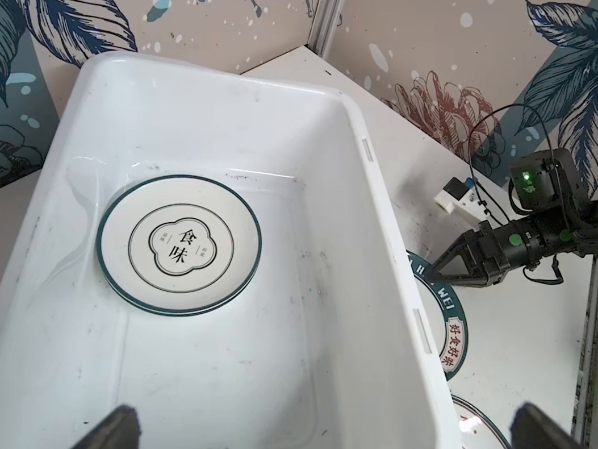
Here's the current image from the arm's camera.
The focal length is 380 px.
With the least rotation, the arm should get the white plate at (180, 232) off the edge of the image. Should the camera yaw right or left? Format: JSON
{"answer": "right"}
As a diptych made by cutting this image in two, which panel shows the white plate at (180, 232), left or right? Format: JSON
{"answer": "left"}
